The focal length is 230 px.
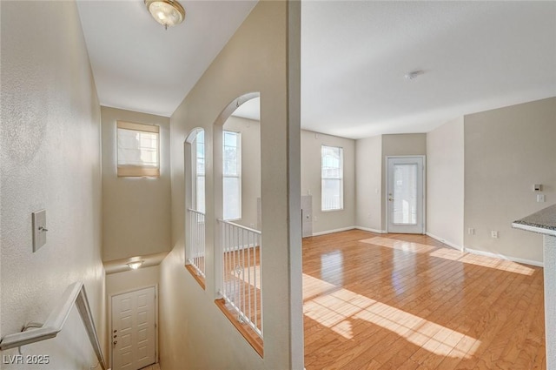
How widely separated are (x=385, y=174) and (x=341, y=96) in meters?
3.42

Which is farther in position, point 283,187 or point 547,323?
point 283,187

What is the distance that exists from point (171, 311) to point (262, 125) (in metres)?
4.10

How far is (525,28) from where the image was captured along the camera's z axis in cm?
205

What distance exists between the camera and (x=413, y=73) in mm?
2881

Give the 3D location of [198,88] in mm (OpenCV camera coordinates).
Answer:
(-985, -1195, 2842)

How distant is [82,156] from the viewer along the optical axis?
214cm

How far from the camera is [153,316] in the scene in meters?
4.79

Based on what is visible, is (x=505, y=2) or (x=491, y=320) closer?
(x=505, y=2)

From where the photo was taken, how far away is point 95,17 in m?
1.83

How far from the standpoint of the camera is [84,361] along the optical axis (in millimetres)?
1736

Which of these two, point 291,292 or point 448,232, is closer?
point 291,292

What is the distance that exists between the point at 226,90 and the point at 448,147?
5.22m

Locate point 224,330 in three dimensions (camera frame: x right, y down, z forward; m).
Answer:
(-0.52, 1.40, 2.21)

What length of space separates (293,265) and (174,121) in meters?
3.58

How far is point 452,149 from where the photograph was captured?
197 inches

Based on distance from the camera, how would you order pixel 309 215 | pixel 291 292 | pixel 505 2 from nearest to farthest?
pixel 291 292 → pixel 505 2 → pixel 309 215

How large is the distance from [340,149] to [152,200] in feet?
16.2

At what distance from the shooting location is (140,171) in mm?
3916

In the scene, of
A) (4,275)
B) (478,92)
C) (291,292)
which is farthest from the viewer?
(478,92)

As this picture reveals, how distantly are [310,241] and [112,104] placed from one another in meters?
4.69

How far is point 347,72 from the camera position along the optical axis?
286cm

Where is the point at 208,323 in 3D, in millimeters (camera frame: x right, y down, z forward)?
(-785, 1569, 2605)
